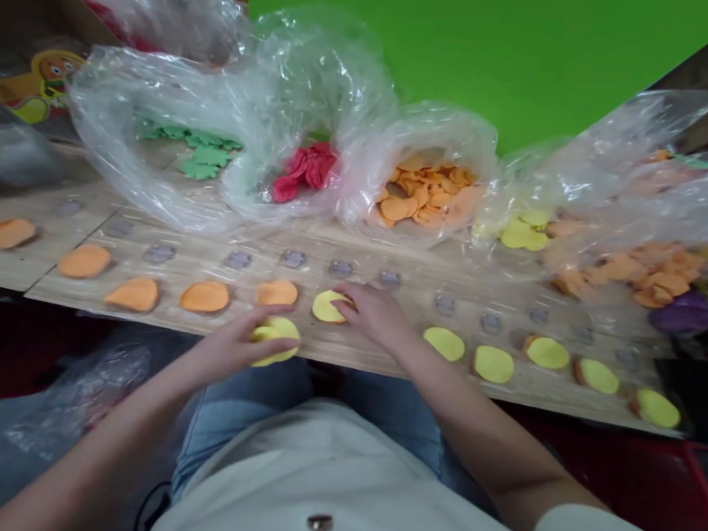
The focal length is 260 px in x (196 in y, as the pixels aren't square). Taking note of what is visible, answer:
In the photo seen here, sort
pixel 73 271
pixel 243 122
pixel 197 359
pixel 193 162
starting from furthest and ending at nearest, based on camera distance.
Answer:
pixel 193 162
pixel 243 122
pixel 73 271
pixel 197 359

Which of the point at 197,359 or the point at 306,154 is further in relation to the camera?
the point at 306,154

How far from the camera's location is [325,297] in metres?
0.379

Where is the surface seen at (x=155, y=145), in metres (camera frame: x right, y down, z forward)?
(-0.384, -0.306, 0.456)

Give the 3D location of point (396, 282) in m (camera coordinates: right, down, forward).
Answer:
(0.069, 0.039, 0.448)

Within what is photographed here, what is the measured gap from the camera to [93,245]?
0.342 metres

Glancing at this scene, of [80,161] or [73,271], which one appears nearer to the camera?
[73,271]

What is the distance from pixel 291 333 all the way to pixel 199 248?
230 millimetres

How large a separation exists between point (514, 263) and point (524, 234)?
0.278ft

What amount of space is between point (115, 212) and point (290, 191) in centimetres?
28.7

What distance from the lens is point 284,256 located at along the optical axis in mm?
422

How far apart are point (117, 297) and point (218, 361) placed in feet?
0.721

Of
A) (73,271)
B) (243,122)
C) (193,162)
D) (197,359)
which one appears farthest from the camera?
(193,162)

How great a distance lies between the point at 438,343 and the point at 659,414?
38.0 cm

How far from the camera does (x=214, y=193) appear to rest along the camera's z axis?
0.446 metres

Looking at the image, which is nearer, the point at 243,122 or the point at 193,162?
the point at 243,122

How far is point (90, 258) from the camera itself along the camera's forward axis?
1.079ft

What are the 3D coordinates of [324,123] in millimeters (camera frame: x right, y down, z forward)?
(-50, -309, 408)

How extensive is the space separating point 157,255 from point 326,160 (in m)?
0.367

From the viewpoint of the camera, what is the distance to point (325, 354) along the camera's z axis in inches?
14.38

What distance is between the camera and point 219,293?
14.15 inches

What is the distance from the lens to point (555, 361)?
442mm

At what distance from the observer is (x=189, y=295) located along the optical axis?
347mm
